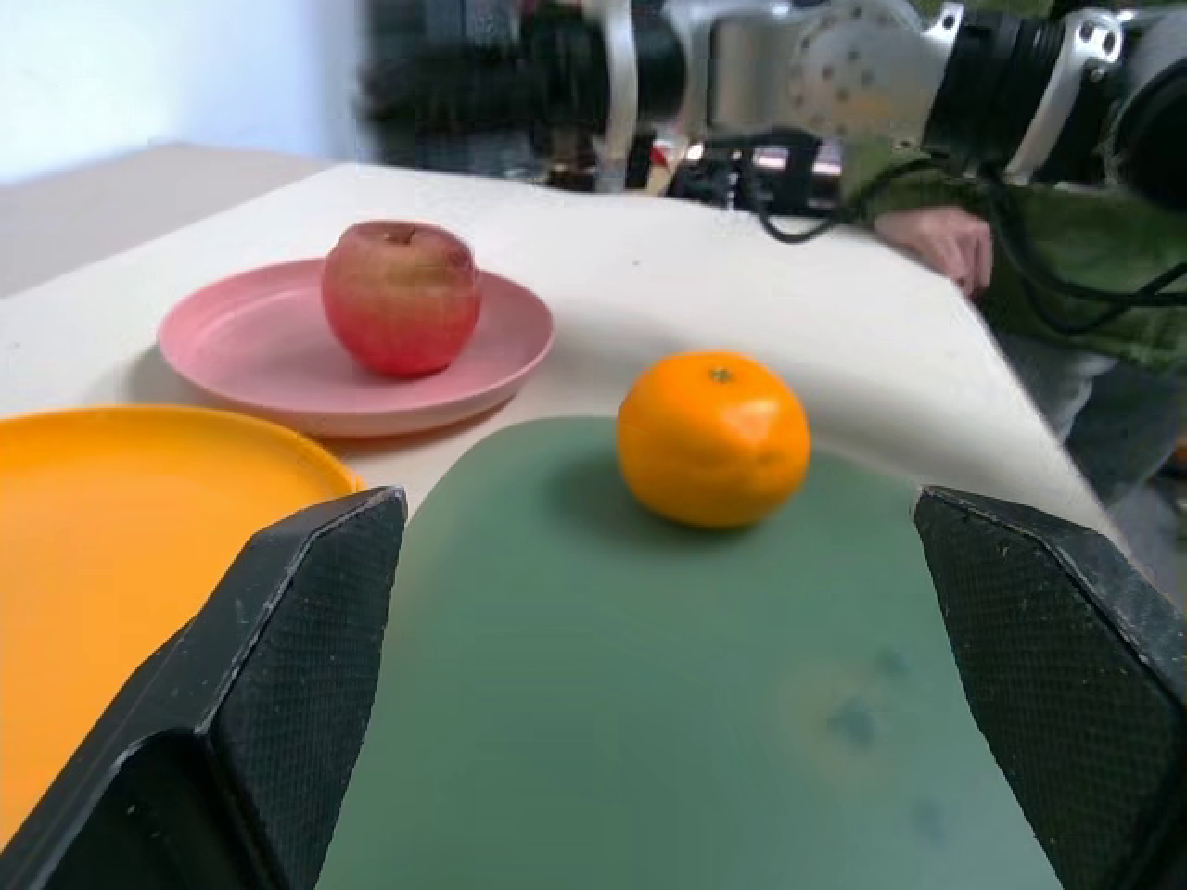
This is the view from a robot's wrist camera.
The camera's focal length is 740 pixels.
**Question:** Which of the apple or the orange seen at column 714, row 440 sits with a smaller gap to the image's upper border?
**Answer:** the apple

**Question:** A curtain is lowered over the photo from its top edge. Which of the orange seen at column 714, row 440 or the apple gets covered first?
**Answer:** the apple

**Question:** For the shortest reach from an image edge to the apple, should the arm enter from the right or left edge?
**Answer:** left

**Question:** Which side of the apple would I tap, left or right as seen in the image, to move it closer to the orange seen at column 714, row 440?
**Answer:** left

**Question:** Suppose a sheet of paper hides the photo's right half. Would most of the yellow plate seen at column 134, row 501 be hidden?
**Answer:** no

